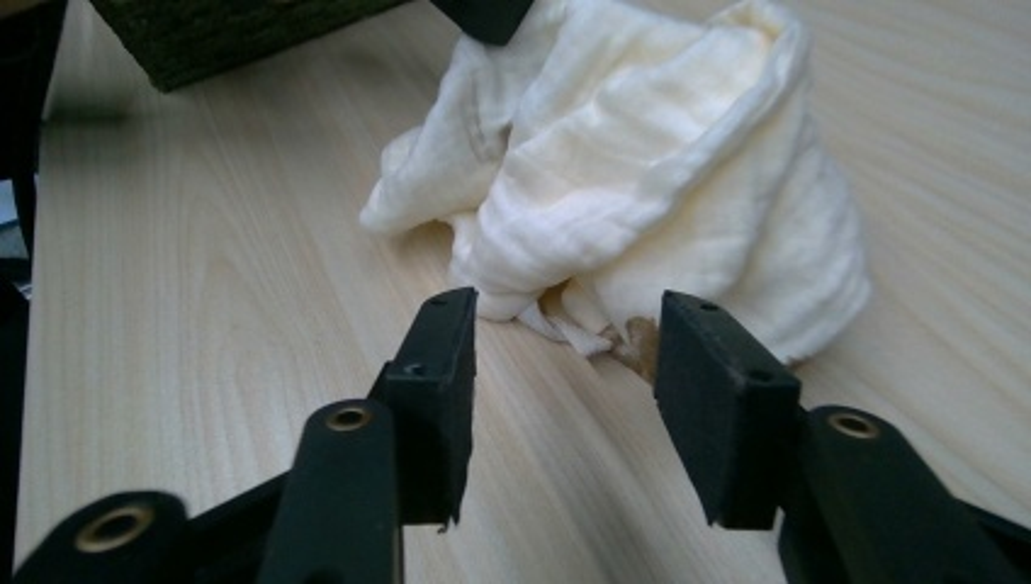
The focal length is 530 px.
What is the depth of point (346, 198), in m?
0.217
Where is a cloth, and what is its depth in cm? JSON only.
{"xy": [657, 183], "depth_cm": 13.3}
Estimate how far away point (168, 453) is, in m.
0.159
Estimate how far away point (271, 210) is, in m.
0.219
